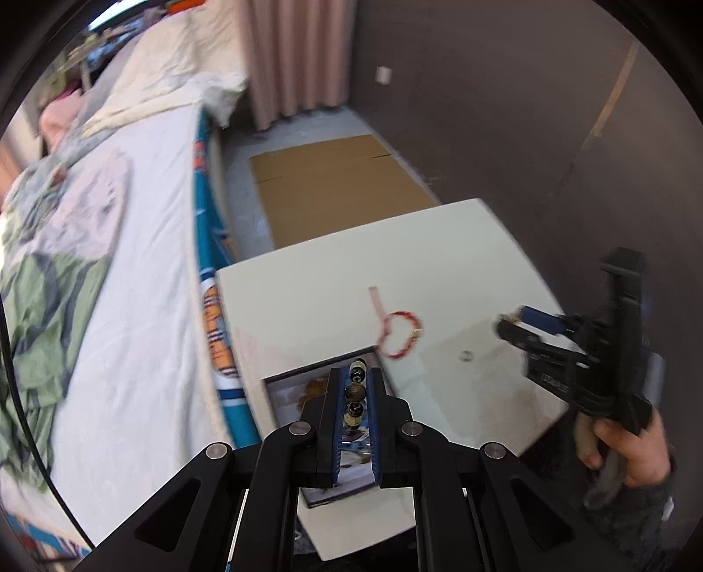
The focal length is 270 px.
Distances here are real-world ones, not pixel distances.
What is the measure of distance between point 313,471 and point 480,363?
0.28 metres

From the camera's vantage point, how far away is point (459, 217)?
39.8 centimetres

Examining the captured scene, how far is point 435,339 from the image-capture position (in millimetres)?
305

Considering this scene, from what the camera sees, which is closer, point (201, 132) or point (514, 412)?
point (514, 412)

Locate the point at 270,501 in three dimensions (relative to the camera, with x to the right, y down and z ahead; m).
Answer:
(-0.019, 0.045, 0.049)

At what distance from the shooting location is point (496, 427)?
25.8 centimetres

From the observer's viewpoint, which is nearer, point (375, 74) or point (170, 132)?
point (170, 132)

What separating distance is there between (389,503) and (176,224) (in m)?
0.47

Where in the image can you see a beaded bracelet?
[355,394]

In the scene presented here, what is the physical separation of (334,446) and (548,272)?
846 millimetres

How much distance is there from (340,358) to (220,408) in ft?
0.47

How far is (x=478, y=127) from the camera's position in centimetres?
68.9

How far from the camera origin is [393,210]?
1.02 m

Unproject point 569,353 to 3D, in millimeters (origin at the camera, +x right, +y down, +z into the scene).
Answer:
(171, 37, 161)

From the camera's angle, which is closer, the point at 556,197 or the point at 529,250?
the point at 556,197

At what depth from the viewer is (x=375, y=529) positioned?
0.661ft

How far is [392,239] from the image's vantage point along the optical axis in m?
0.36

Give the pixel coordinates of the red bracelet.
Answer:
(398, 337)

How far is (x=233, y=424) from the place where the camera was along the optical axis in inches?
9.61

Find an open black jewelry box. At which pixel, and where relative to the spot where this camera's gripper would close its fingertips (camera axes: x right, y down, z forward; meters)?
(303, 387), offset (-0.048, 0.044, 0.120)
